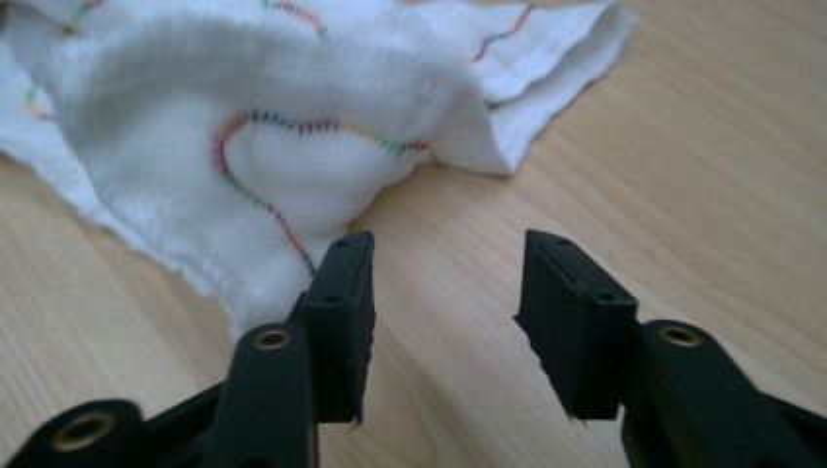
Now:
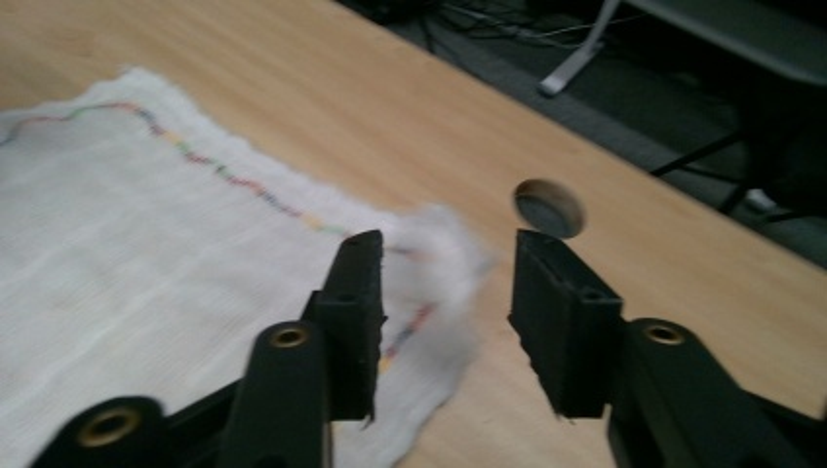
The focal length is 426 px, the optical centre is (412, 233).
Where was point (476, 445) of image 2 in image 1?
[679, 54]
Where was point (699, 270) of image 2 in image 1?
out of view
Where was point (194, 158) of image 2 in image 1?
out of view
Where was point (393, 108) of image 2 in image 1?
out of view
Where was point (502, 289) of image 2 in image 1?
out of view
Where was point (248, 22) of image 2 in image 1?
out of view
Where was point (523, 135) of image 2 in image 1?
out of view
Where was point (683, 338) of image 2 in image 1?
on the gripper
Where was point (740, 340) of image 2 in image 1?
out of view
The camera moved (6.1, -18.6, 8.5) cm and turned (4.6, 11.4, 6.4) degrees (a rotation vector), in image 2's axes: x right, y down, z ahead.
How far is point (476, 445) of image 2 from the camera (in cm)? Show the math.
In image 1: (679, 54)
Lens distortion: small
Corrected for the turn = (679, 54) rotated by (-4.6, -11.4, -6.4) degrees = (551, 86)
Parallax in y = 86 − 445 = -359 px
Pixels from centre = 86 − 233 = -147 px
Depth = (focal length × move down − pixels from centre × move ahead) ÷ parallax = (426 × (-18.6) − (-147) × 8.5) ÷ (-359) = (-7923.6 − (-1249.5)) ÷ (-359) = -6674.1 ÷ (-359) = 18.6 cm
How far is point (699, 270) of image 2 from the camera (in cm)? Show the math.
In image 1: out of view, so can't triangulate
Depth ≈ 27.2 cm
